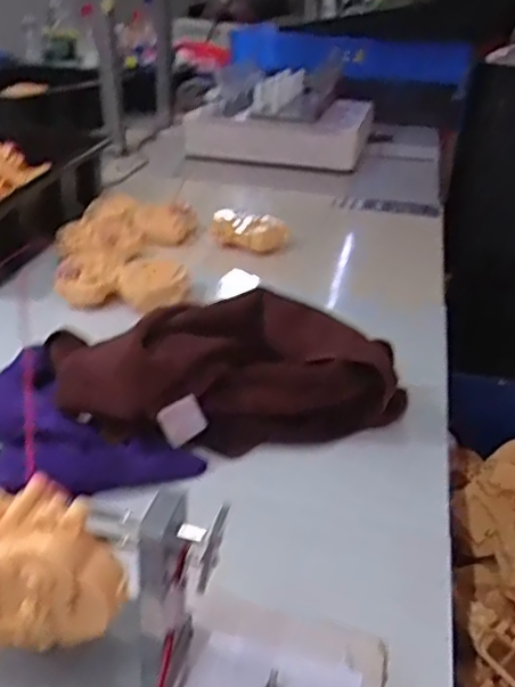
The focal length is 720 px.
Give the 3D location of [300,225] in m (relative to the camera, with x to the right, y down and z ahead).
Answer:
(0.076, -0.212, 1.318)

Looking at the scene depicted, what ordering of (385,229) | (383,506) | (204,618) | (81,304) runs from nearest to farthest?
(204,618) → (383,506) → (81,304) → (385,229)

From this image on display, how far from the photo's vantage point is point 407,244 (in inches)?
47.21

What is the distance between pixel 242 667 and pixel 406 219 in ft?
3.224

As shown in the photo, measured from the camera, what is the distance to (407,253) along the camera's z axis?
120.4 cm

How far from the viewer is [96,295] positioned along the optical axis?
767 millimetres

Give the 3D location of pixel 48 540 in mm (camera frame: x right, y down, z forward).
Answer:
(-74, 70, 250)

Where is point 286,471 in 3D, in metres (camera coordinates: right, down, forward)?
(0.021, 0.095, 0.535)

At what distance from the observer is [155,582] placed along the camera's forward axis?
0.262 meters

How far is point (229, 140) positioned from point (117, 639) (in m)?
1.293

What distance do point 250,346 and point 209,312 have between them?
4.3 centimetres

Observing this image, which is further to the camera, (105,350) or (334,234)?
(334,234)

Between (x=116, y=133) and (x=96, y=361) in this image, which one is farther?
(x=116, y=133)

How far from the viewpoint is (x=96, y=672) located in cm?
28.0

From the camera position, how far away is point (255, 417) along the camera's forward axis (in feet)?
1.862

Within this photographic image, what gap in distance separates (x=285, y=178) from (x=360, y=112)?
471 mm

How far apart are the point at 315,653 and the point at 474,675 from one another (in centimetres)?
28.7

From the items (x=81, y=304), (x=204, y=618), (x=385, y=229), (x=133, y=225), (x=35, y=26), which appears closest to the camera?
(x=204, y=618)

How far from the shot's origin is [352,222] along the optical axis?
124.6 centimetres

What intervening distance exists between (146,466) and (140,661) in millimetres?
230

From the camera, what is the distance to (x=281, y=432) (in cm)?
57.2

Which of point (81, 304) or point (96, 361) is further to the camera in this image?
point (81, 304)

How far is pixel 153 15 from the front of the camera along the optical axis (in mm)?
1920
